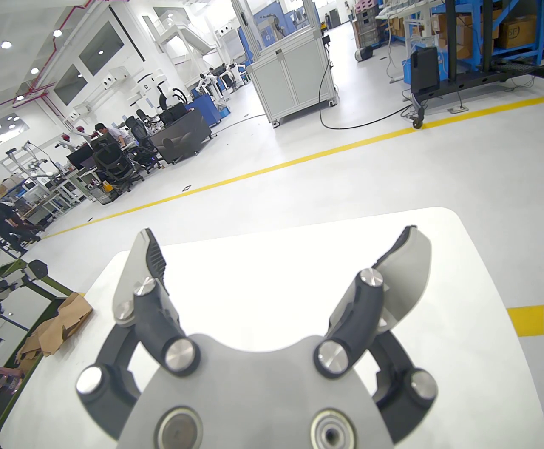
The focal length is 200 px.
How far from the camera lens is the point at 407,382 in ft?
0.191

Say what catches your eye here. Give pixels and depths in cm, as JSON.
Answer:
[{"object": "carton", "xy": [63, 322], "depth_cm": 51.1}]

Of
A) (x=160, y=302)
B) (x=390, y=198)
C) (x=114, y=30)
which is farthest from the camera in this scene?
(x=114, y=30)

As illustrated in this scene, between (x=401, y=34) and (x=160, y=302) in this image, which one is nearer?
(x=160, y=302)

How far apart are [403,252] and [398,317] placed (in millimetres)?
25

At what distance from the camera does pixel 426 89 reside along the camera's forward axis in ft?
4.881

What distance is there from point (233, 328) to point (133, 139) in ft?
13.161

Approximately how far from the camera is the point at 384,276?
0.077 meters

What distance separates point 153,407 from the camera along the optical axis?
0.152 ft

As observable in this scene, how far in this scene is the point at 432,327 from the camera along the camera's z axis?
235 millimetres

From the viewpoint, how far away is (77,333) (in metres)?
0.508

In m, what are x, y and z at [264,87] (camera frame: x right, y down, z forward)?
(-0.024, -1.498, 2.381)

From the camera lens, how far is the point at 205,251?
54.3 centimetres

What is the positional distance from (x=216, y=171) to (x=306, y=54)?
1653mm

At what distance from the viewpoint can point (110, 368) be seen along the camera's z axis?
61 mm

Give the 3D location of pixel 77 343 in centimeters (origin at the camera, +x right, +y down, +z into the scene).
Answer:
(-49.2, 34.1, 48.1)

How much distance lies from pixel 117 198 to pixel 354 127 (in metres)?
3.771

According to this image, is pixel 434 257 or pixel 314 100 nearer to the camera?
pixel 434 257
